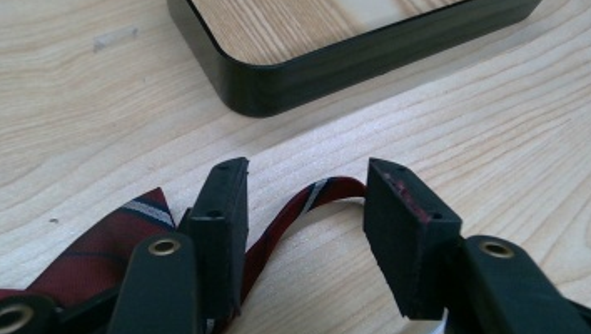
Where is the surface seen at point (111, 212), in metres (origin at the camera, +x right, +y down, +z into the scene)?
(-0.061, 0.015, 0.116)

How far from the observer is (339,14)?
18.4 centimetres

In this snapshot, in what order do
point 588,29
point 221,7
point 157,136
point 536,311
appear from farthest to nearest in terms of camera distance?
point 588,29, point 221,7, point 157,136, point 536,311

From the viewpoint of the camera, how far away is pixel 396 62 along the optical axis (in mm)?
176

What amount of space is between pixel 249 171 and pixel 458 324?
0.302 feet

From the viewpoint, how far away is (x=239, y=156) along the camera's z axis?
14.5 centimetres

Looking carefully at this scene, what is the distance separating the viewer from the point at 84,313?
0.197 feet

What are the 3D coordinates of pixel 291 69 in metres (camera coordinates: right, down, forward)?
(-0.002, -0.036, 0.135)

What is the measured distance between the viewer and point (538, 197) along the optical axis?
0.510 feet

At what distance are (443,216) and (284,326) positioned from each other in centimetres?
6.7

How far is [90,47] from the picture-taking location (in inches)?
6.43

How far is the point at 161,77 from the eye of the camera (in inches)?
6.30

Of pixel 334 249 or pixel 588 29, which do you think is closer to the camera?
pixel 334 249

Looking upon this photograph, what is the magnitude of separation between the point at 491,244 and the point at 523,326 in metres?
0.02

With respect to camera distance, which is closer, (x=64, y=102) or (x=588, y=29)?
(x=64, y=102)

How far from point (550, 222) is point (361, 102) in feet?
0.29

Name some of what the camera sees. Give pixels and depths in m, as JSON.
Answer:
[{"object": "black tray", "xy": [353, 60], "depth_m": 0.154}, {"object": "necktie", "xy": [97, 244], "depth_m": 0.111}]

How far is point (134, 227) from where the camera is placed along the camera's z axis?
11.2cm
